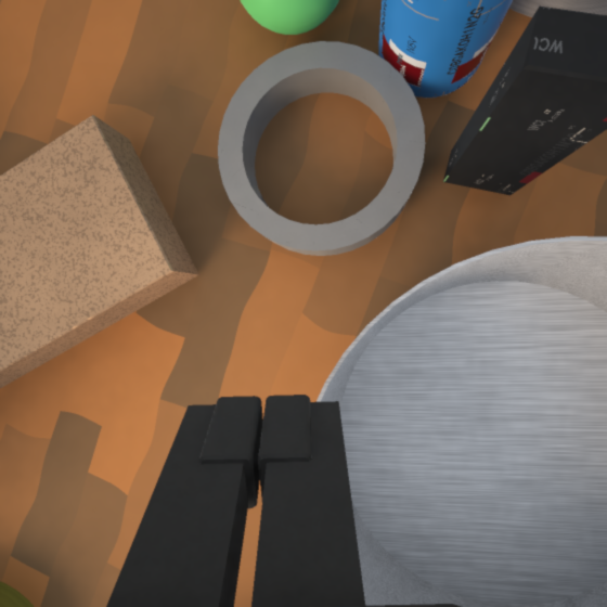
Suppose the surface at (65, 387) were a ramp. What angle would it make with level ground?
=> roughly 0 deg
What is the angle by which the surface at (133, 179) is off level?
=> roughly 90 deg
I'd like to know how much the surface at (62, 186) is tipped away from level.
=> roughly 0 deg
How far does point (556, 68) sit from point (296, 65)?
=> roughly 0.13 m
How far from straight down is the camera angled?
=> roughly 8 deg
